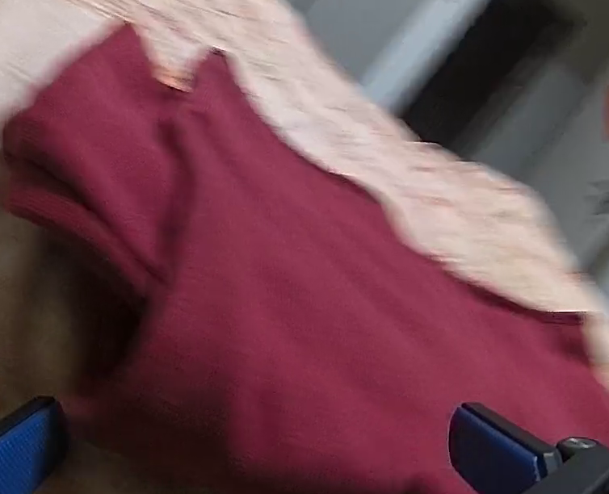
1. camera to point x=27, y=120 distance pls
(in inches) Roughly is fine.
Roughly 6 in.
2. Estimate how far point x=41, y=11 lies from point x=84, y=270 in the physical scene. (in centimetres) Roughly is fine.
Roughly 18 cm.
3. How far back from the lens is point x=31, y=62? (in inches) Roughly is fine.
Roughly 8 in.
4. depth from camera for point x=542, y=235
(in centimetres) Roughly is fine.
Roughly 128 cm.
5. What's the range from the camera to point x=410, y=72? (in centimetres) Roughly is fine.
Roughly 289 cm.
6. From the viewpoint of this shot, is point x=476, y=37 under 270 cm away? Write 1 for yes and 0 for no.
0
